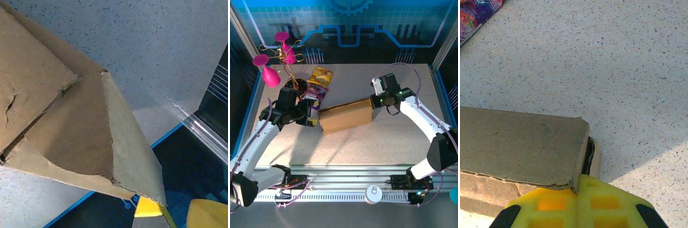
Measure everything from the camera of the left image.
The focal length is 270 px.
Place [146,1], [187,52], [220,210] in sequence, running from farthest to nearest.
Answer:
[187,52] → [146,1] → [220,210]

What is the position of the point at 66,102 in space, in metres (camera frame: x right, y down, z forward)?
(-0.020, -0.005, 0.112)

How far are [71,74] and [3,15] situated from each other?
0.06m

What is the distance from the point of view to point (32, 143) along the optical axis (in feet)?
0.36

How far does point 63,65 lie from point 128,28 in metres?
0.28

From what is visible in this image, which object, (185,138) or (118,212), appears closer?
(118,212)

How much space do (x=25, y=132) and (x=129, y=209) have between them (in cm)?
77.7

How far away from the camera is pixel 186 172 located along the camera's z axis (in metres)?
0.89

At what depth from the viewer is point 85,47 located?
34.2cm

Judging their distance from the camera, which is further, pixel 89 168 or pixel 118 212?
pixel 118 212

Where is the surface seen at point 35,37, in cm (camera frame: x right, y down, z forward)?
(-3.8, -3.7, 12.5)

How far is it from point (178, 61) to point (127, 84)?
14.0 centimetres

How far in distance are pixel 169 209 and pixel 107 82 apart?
0.79 metres

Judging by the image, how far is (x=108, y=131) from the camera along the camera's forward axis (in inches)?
4.12

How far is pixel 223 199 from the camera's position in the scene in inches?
33.22

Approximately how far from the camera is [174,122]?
0.86 meters

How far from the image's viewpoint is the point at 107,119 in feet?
0.35

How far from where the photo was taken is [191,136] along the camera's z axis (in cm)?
95.7

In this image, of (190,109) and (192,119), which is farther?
(192,119)

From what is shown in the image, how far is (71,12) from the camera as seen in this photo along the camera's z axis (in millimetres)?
286

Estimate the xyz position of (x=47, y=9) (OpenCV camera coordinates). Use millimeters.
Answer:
(-68, -106, 263)

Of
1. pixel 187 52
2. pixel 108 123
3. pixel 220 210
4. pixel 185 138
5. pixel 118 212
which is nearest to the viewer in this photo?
pixel 220 210

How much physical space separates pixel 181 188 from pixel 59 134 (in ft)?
2.69
